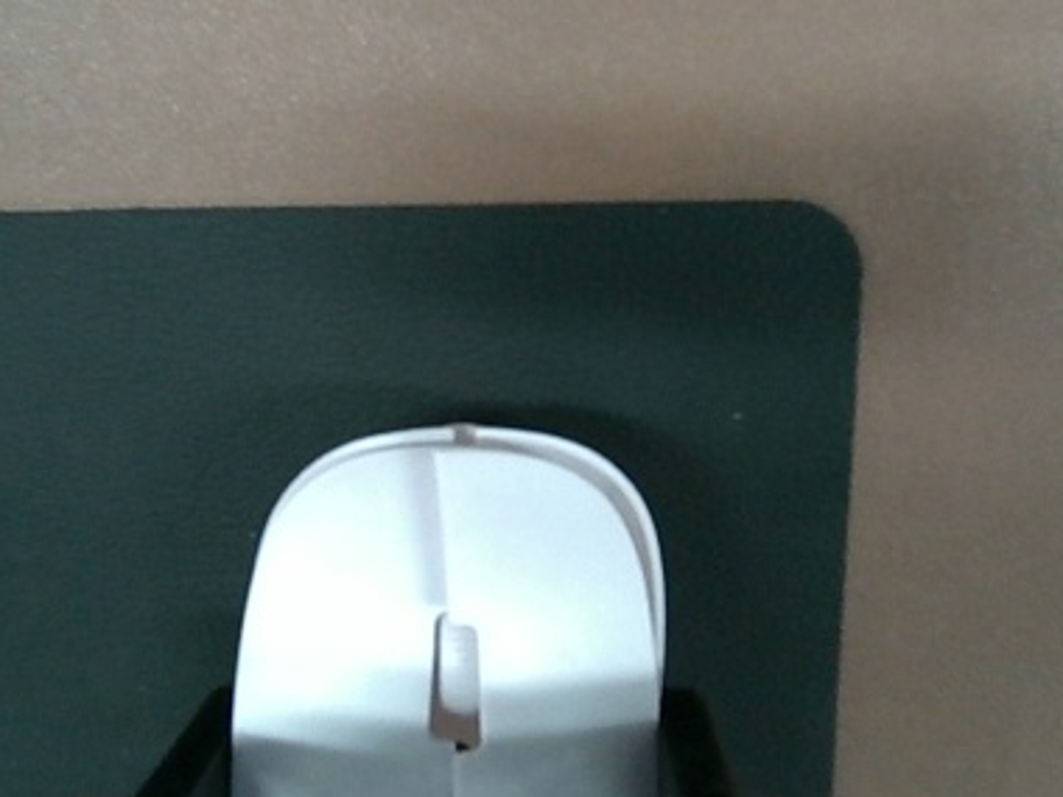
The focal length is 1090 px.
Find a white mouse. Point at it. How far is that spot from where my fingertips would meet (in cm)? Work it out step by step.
Where the fingertips would meet: at (452, 779), depth ≈ 16.4 cm
White mouse: at (448, 736), depth ≈ 14.1 cm
Forward = object depth − fingertip depth = 14.1 − 16.4 = -2.3 cm
Right of the fingertips ≈ 0.1 cm
Down from the fingertips ≈ -1.5 cm
Total distance = √(forward² + right² + down²) = √((-2.3)² + 0.1² + (-1.5)²) = 2.7 cm
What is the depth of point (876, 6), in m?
0.15
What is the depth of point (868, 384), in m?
0.17
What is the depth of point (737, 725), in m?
0.18
